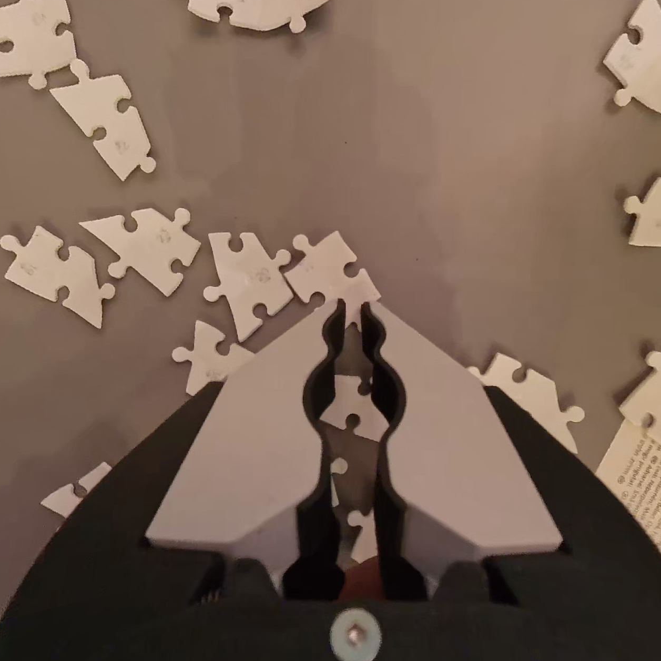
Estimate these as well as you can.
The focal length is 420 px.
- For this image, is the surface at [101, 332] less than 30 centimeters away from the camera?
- Yes
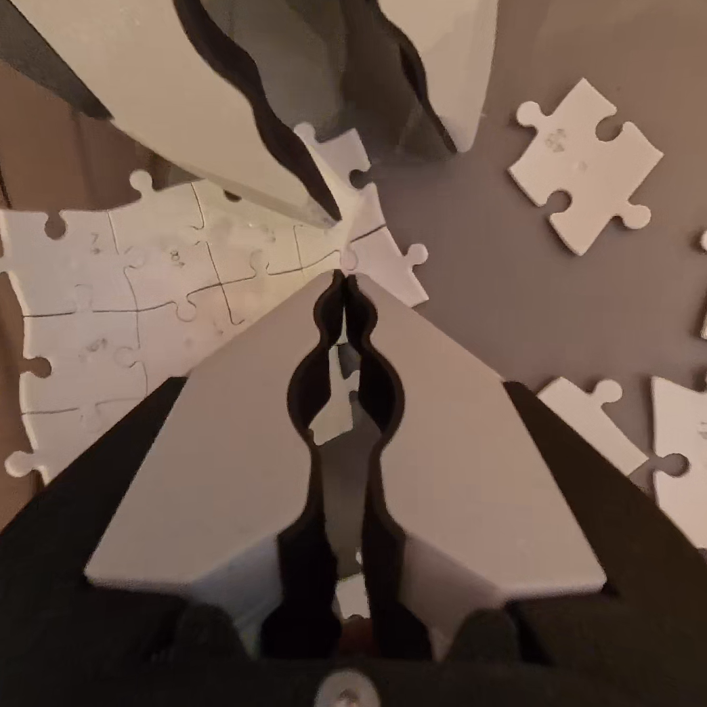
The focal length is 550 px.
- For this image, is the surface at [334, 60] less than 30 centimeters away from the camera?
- Yes
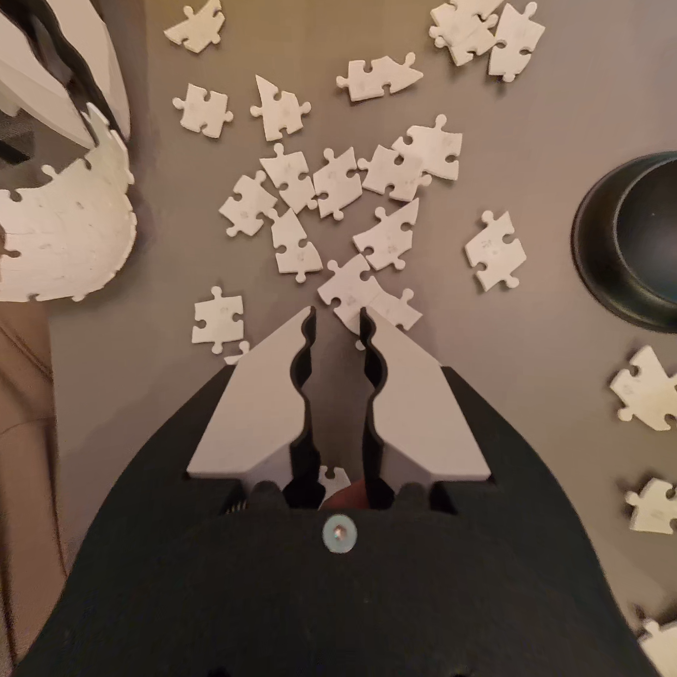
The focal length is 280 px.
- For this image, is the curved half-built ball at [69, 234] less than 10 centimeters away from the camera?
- No
